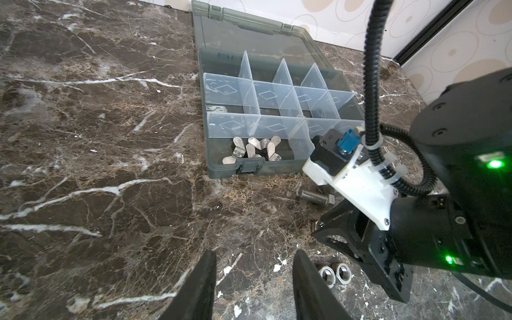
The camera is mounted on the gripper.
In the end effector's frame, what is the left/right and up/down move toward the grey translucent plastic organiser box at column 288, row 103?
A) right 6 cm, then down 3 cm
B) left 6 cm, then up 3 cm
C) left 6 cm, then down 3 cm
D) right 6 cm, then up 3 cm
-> D)
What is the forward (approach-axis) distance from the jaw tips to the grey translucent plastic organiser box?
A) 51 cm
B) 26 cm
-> B)
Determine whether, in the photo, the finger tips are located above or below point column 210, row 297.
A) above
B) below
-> A)
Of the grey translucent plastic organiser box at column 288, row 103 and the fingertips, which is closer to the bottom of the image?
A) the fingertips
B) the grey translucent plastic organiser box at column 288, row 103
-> A)
